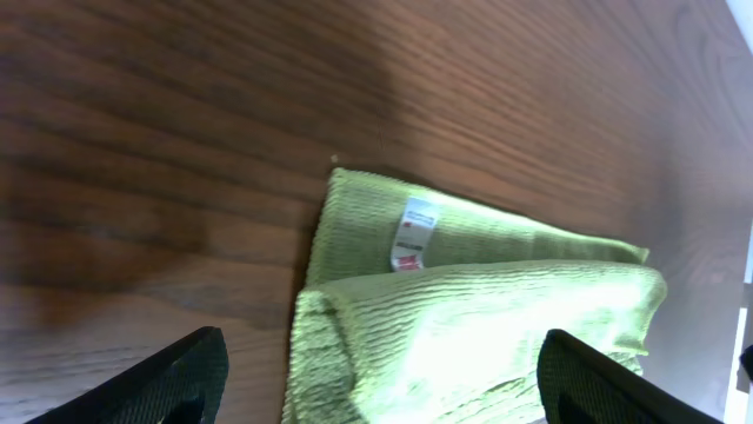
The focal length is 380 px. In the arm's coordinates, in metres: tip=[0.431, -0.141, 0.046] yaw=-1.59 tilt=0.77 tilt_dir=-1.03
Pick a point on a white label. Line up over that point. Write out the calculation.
White label: pixel (421, 211)
Going straight down, the gripper lands at: (279, 296)
Offset right in the picture ≈ 0.067 m
Offset up in the picture ≈ 0.028 m
Picture right, in the arm's axes = (cos(yaw), sin(yaw)) = (cos(-1.59), sin(-1.59)) = (-0.019, -1.000)
Picture up, in the arm's axes = (-sin(yaw), cos(yaw)) = (1.000, -0.019)
Move = offset right × picture right + offset up × picture up = 0.067 × (-0.019, -1.000) + 0.028 × (1.000, -0.019) = (0.027, -0.068) m
Goal = tip + move = (0.431, -0.141) + (0.027, -0.068) = (0.458, -0.209) m
Distance to move = √(0.027² + (-0.068)²) = 0.073 m
Lined up before the move (within 0.02 m)? 0.073 ≥ 0.02, so no
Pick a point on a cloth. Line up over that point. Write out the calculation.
Cloth: pixel (417, 340)
Going straight down, the gripper lands at: (279, 296)
Offset right in the picture ≈ 0.040 m
Offset up in the picture ≈ -0.017 m
Picture right, in the arm's axes = (cos(yaw), sin(yaw)) = (cos(-1.59), sin(-1.59)) = (-0.019, -1.000)
Picture up, in the arm's axes = (-sin(yaw), cos(yaw)) = (1.000, -0.019)
Move = offset right × picture right + offset up × picture up = 0.040 × (-0.019, -1.000) + (-0.017) × (1.000, -0.019) = (-0.018, -0.040) m
Goal = tip + move = (0.431, -0.141) + (-0.018, -0.040) = (0.413, -0.181) m
Distance to move = √((-0.018)² + (-0.040)²) = 0.044 m
Lined up before the move (within 0.02 m)? 0.044 ≥ 0.02, so no
